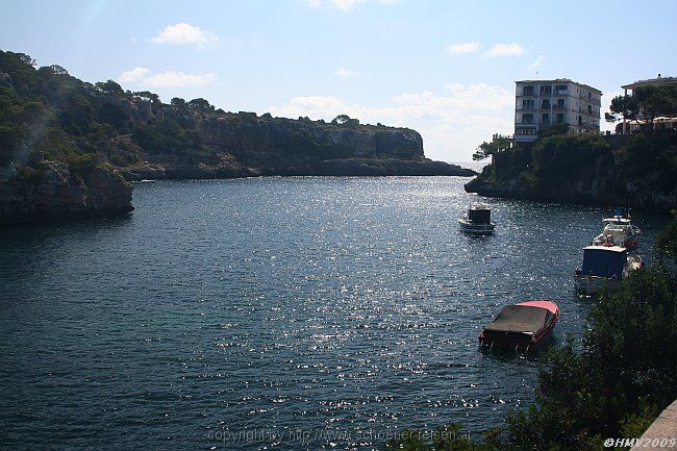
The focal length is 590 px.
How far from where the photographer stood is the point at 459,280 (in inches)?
2288

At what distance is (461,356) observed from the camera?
121 ft

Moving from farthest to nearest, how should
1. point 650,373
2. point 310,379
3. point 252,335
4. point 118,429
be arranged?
1. point 252,335
2. point 310,379
3. point 118,429
4. point 650,373

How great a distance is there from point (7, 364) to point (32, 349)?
2.44 metres

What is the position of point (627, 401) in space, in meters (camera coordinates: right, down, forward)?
(10.73, 6.54, 22.02)

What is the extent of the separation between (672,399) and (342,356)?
19537 millimetres

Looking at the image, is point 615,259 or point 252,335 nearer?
point 252,335

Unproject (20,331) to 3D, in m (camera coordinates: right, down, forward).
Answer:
(-21.43, 7.16, 39.94)

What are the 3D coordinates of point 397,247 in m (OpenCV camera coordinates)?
(7.82, 2.90, 78.75)

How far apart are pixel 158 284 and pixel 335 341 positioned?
21.9 m

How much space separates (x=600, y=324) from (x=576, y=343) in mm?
16192

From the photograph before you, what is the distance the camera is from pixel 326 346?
126 feet

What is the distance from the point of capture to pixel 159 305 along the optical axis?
47.3 m

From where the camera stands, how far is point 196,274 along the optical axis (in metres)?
59.1

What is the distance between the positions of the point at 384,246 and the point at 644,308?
5617 centimetres

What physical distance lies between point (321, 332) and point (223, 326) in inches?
277

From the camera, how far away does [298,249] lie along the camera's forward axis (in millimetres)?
76125

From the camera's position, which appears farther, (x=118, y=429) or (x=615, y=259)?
(x=615, y=259)

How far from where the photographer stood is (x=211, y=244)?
77.9m

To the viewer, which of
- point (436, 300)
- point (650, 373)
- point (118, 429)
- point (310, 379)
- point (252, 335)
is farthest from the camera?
point (436, 300)

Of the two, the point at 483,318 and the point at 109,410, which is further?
the point at 483,318

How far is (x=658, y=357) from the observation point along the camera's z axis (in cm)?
2269

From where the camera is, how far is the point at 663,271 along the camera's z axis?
28.8 metres
